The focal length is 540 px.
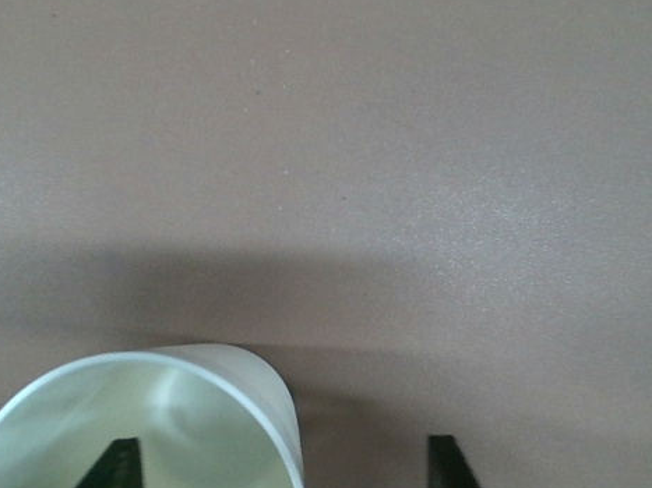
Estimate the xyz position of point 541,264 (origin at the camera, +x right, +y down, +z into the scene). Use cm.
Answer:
(7.4, 0.7, 18.6)

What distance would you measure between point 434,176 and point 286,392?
0.091 metres

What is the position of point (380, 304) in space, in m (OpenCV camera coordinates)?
(0.019, 0.021, 0.188)

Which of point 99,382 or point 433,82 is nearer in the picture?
point 99,382

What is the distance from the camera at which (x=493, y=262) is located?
0.614ft

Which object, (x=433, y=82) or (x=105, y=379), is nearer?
(x=105, y=379)

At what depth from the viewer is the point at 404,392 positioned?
186mm

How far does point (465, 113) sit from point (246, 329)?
10.8 centimetres

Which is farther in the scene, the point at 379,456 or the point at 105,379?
the point at 379,456

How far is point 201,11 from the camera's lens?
0.643 feet

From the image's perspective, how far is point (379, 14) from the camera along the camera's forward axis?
0.634ft

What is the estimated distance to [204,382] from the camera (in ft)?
0.620

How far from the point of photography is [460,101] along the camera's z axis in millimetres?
190

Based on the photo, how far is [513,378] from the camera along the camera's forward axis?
0.185 m

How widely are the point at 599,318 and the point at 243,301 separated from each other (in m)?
0.123

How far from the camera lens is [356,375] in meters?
0.187

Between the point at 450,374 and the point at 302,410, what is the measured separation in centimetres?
5.3

